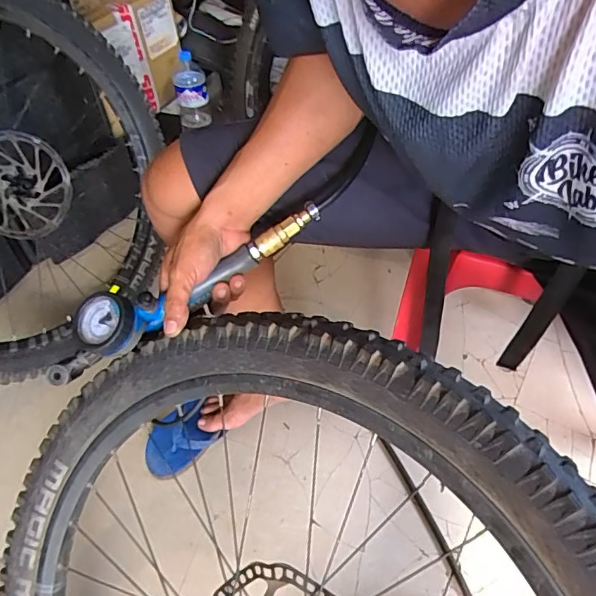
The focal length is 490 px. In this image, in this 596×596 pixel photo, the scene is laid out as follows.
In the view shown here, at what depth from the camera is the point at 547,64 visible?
230 millimetres

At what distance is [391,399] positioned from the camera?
383 millimetres

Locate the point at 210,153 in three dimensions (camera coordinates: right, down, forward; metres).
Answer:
(-0.095, -0.157, 0.536)

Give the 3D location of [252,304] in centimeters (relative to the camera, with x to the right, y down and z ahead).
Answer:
(-6.4, 0.9, 69.4)

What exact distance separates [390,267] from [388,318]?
0.446 ft

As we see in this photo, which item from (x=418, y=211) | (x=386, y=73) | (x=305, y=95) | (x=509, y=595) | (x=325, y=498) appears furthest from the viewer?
(x=325, y=498)

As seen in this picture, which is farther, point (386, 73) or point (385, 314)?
point (385, 314)

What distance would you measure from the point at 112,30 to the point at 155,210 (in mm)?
800

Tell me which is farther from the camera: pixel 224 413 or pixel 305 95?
pixel 224 413

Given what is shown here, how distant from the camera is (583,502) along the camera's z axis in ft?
1.082

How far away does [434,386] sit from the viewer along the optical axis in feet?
1.217

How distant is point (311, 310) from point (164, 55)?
0.752 meters

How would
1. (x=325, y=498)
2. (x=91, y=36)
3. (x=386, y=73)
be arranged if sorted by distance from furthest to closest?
(x=91, y=36)
(x=325, y=498)
(x=386, y=73)

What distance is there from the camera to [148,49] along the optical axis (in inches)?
47.25

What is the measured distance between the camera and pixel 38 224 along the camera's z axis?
86.6 cm

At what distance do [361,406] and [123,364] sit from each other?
259 mm

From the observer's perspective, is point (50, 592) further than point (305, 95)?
Yes

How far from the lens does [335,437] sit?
885mm

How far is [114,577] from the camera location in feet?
2.501

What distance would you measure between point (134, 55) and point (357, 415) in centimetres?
112.3

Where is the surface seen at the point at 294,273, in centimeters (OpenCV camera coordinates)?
(-0.8, -5.8, 114.7)

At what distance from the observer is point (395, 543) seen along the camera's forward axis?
0.773 meters

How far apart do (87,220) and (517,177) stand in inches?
43.05
